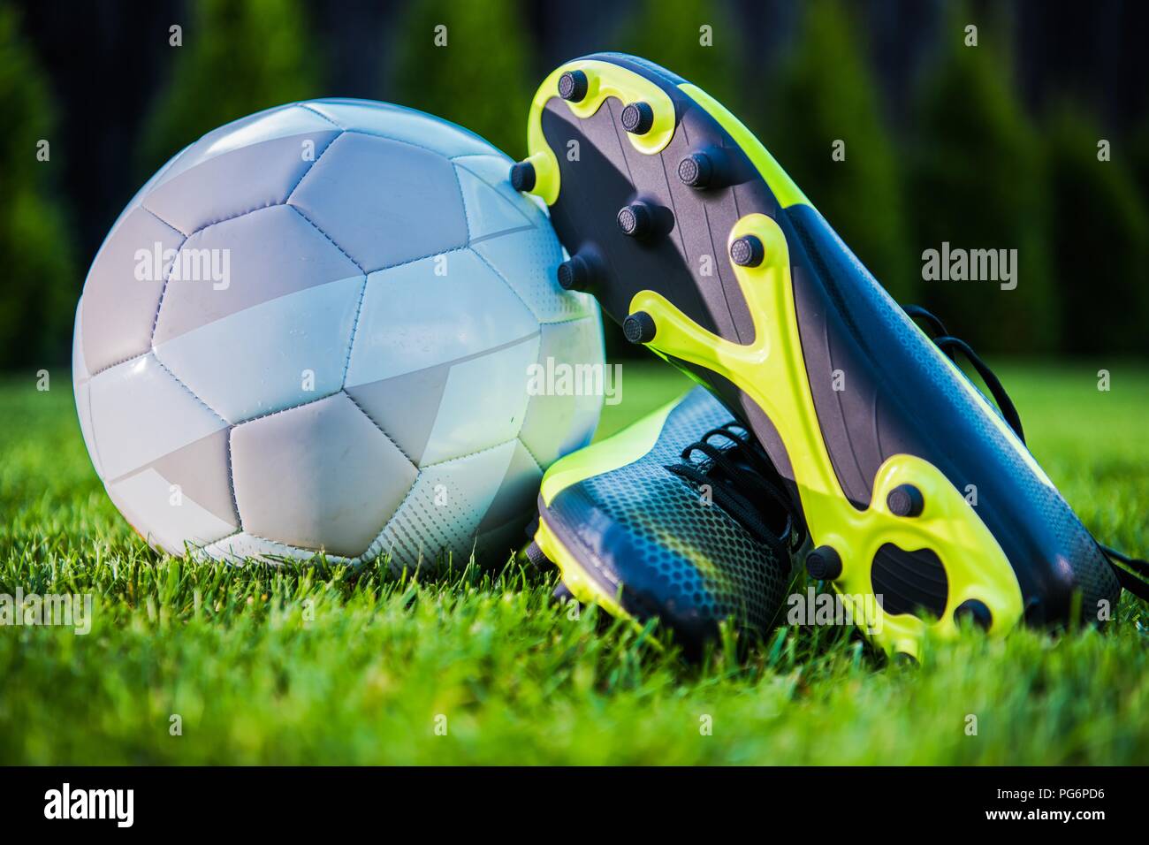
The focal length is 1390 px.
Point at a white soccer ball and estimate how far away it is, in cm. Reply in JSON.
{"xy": [330, 344], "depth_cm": 56.2}
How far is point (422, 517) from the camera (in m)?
0.584
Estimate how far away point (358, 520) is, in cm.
57.1
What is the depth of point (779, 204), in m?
0.570
